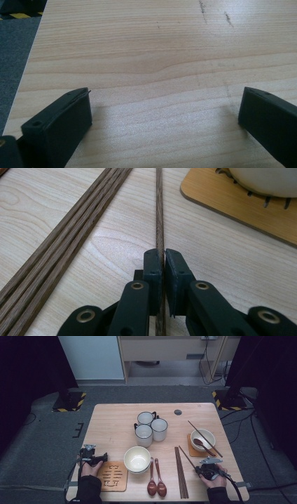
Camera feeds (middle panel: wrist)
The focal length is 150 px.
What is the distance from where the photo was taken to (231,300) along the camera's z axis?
0.345ft

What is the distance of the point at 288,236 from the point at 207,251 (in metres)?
0.066

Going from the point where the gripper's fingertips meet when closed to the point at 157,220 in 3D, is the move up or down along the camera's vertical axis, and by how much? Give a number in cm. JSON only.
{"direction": "up", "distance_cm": 3.3}

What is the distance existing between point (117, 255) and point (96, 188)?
0.066m

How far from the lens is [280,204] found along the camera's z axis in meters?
0.128

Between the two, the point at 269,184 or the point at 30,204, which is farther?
the point at 30,204

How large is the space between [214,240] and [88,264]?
3.97 inches

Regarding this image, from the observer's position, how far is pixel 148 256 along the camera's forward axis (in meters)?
0.089

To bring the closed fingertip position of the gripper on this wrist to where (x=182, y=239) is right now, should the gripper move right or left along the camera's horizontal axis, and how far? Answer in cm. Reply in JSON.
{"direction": "right", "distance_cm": 1.9}

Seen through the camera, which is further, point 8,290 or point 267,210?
point 267,210

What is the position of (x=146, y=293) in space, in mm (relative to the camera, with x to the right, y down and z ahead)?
(-1, 18, 64)

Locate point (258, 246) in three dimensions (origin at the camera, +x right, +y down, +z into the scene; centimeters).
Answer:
(8.8, -0.5, 11.9)

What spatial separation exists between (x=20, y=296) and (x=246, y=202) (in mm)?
191

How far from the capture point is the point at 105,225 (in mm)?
128

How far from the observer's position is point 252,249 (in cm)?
11.8

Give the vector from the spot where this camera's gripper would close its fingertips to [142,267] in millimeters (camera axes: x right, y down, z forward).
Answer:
(-13, 5, 2)

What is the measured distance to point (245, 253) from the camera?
0.385 feet

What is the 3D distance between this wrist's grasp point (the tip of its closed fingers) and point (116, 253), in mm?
35

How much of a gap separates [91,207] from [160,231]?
62 millimetres

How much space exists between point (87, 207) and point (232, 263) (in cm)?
12.5

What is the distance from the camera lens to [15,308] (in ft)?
0.335

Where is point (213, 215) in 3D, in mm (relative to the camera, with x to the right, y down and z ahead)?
(56, -31, 130)

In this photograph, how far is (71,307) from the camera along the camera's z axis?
106mm

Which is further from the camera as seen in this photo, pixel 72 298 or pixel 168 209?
pixel 168 209

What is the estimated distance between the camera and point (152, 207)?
0.438 feet
